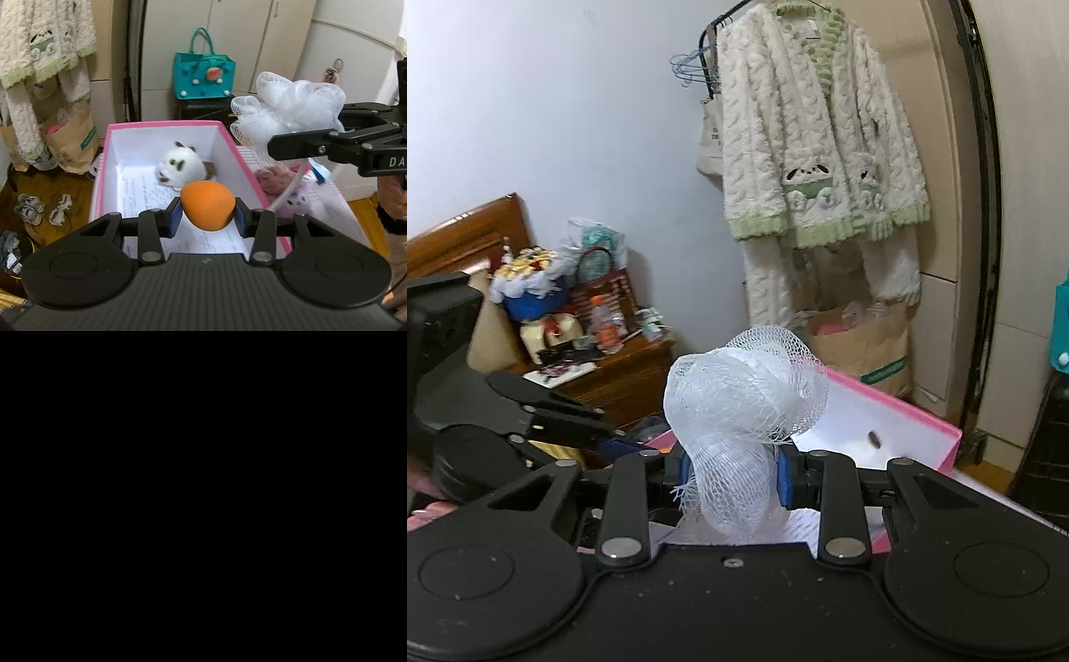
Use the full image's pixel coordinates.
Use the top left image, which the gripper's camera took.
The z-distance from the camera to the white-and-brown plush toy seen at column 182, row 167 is 307 mm.
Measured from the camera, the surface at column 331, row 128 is 107 mm away.
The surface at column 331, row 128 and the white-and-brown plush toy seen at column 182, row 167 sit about 237 mm from each other.
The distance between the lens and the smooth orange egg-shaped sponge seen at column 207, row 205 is 129 mm.
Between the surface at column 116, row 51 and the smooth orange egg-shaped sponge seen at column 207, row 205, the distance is 1104 mm.
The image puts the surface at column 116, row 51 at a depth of 874 mm.
